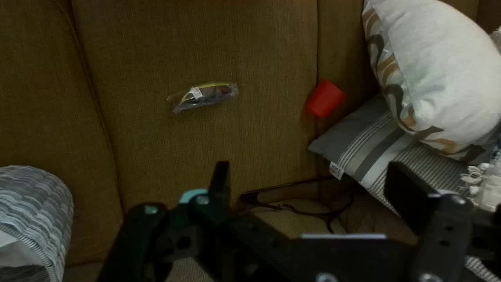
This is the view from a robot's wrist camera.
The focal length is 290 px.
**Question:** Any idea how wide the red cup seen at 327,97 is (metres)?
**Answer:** ~0.084 meters

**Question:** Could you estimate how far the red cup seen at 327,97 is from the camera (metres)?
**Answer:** ~0.712 meters

